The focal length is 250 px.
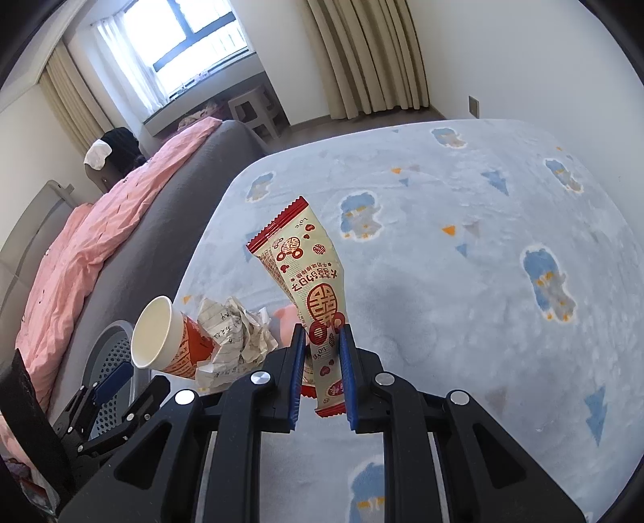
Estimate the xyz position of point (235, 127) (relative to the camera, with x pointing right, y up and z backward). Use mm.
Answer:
(-358, 585, -854)

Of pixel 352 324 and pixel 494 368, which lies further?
pixel 352 324

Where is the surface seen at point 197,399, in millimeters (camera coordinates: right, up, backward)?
(-39, -40, -62)

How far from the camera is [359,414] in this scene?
0.063m

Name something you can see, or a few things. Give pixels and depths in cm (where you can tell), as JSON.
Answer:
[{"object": "paper cup", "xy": [161, 338]}, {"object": "snack wrapper", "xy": [306, 274], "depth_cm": 13.7}]

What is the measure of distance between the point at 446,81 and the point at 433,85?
26.6 centimetres

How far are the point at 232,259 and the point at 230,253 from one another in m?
0.015

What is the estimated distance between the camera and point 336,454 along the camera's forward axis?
151 mm

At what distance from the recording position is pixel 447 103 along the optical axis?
102.7 centimetres

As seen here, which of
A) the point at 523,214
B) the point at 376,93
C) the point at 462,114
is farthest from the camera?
the point at 376,93

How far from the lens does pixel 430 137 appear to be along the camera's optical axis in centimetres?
35.5

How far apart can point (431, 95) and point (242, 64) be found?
143.9 centimetres

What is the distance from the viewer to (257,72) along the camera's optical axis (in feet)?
4.726

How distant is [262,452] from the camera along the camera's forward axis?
0.165 meters

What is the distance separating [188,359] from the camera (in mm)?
183

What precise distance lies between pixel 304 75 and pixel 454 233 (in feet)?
5.738

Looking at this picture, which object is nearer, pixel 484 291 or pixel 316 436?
pixel 316 436

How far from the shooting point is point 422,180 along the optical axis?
0.297 m
